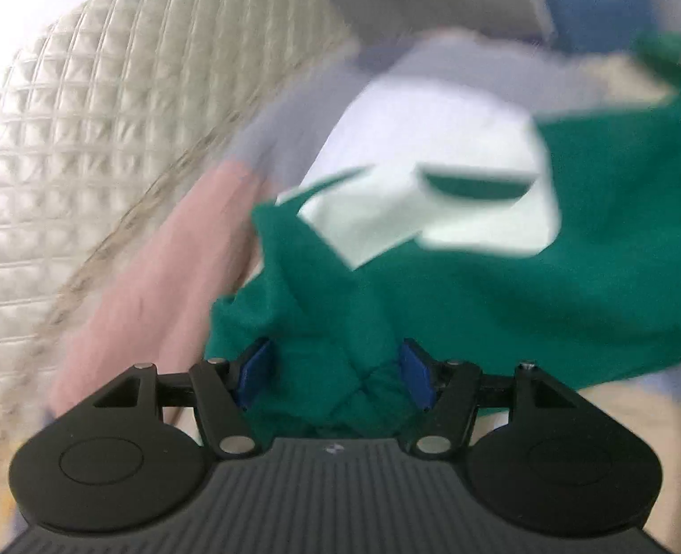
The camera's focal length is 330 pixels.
What's the front-to-back distance from pixel x=524, y=384 to pixel x=80, y=121, relative to the camera? Give it in mm. By about 257 millimeters.
What's the front-to-back distance from pixel x=142, y=414 to pixel x=320, y=26, relative to the camera? Give it in mm. By about 569 millimeters.
camera to pixel x=152, y=68 distance pls
Give it in mm. Looks like 400 millimeters.
Find the depth of pixel x=111, y=34. Give it in mm. 333 millimeters, roughly.
Estimate the distance between the camera and pixel x=138, y=37. Give it in mm. Estimated at 369 millimeters.
How far apart, point to point, are pixel x=524, y=384 and pixel x=111, y=34? Give it in mm. 644 millimeters or so.
